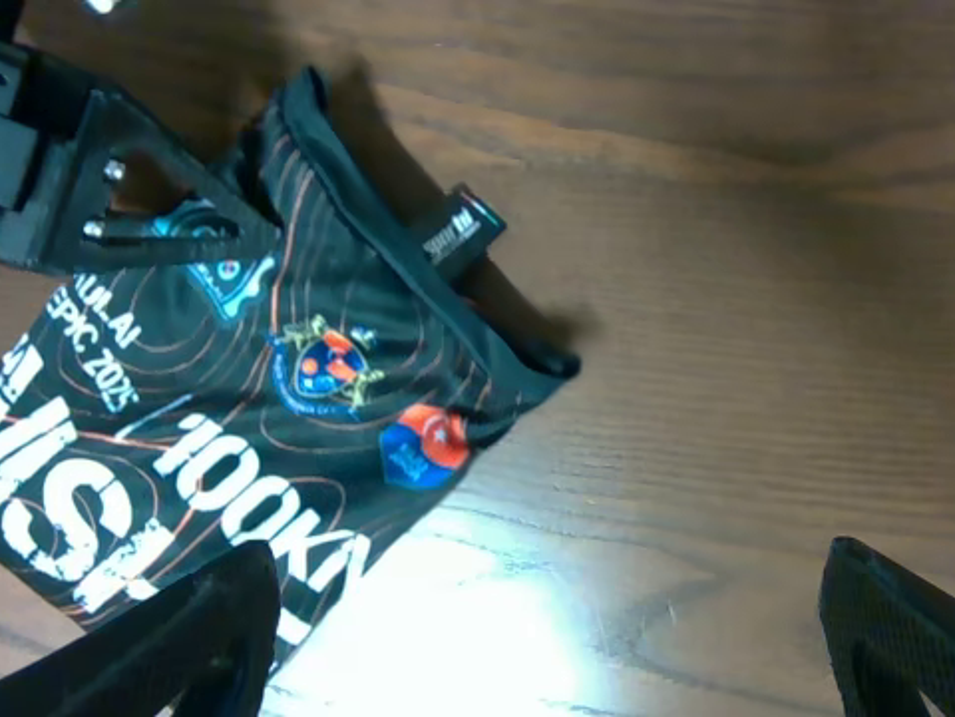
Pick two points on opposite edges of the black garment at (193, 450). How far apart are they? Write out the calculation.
Physical span: about 23.1 cm
Edge pixels: (47, 596), (409, 238)
Apparent span = sqrt((409 - 47)^2 + (596 - 238)^2) = 509 px
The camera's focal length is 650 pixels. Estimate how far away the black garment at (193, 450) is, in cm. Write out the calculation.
Distance from the camera = focal length * physical span / apparent span = 650 * 23.1 / 509 = 29.5 cm
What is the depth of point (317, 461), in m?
0.29
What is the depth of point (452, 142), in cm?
29.8
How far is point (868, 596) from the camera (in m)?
0.08
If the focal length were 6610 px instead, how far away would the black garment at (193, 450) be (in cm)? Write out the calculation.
Distance from the camera = focal length * physical span / apparent span = 6610 * 23.1 / 509 = 300.0 cm
